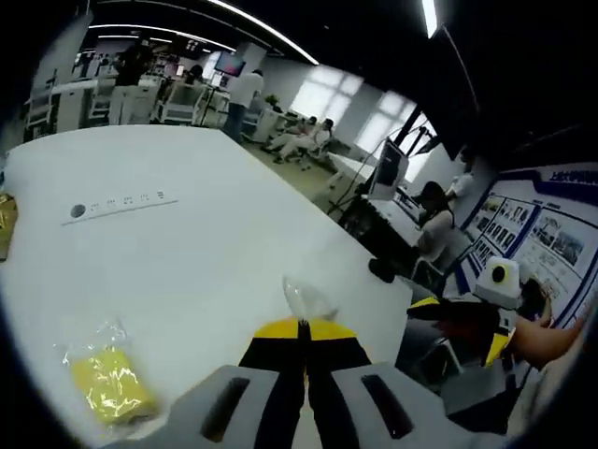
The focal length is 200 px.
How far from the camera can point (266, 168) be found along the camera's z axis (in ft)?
2.546

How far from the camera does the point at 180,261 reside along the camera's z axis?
11.04 inches

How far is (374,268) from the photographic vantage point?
21.11 inches

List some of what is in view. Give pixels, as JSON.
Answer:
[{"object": "clear bag", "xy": [306, 301]}]

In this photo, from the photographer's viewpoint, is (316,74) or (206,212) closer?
(206,212)

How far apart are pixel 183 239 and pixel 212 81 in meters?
3.581

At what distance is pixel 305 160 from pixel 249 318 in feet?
14.439

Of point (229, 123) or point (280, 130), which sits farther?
point (280, 130)

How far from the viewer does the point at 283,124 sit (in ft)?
13.382

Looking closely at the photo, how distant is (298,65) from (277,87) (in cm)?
97.6

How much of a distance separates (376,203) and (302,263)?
0.432 metres

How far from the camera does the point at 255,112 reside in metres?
3.366

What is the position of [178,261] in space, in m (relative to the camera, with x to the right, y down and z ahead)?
(-0.205, 0.059, 0.278)

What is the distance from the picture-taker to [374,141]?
422.0 cm

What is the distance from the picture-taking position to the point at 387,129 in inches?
157.93

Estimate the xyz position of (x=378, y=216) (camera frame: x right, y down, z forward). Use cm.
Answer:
(26.8, -3.1, 66.3)

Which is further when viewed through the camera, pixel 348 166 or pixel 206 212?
pixel 348 166

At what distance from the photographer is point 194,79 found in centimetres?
170.0
